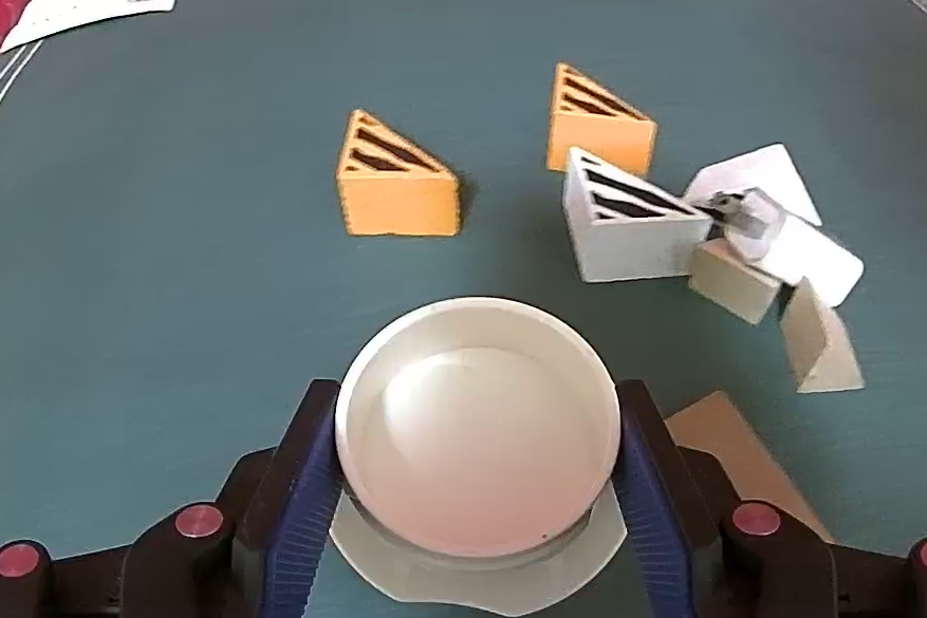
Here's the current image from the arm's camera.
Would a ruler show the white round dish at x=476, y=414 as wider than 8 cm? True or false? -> false
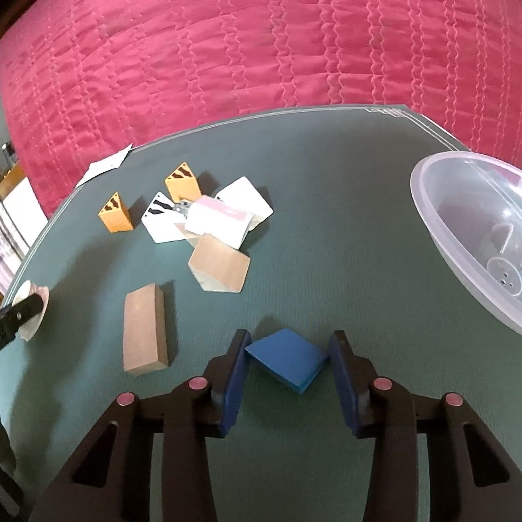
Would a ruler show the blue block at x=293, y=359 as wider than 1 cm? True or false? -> true
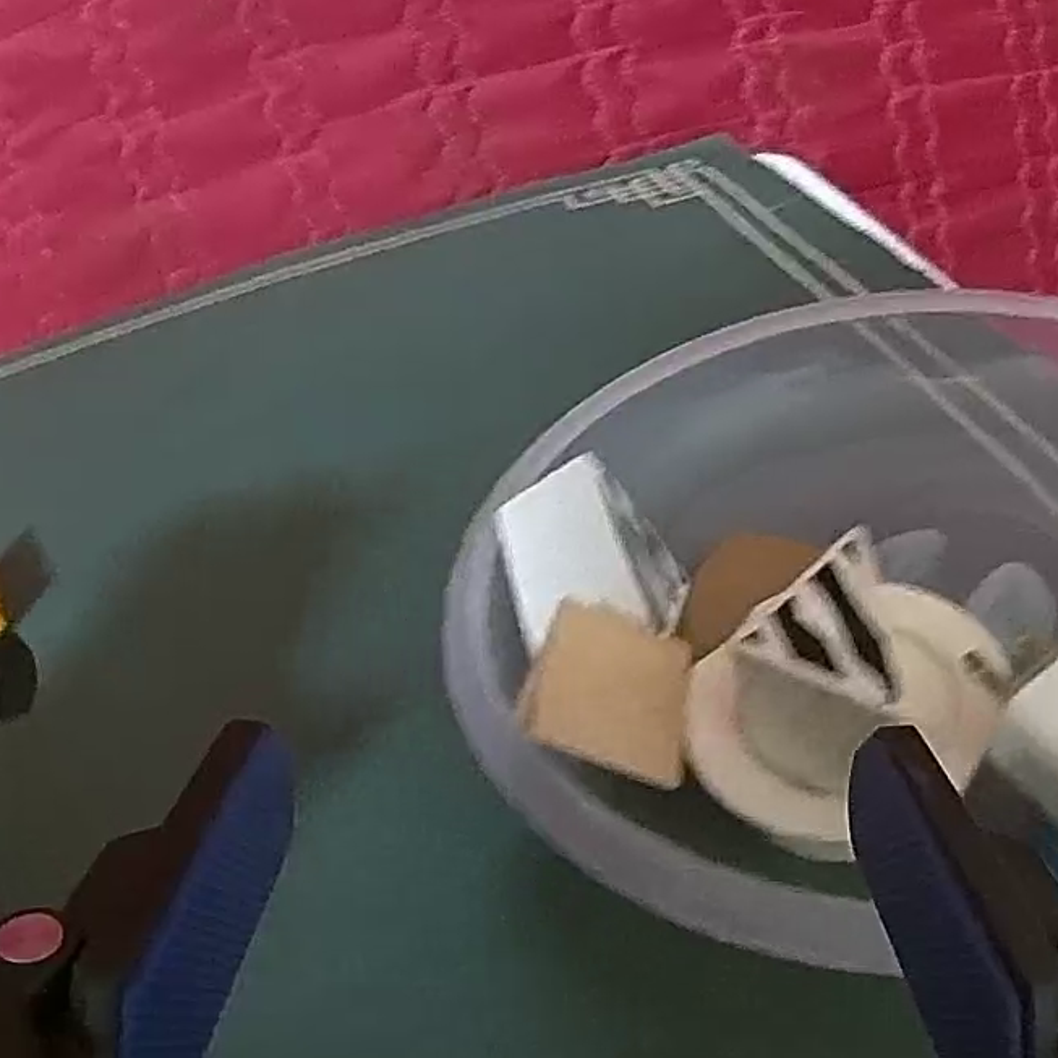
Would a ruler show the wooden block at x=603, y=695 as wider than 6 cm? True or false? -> false
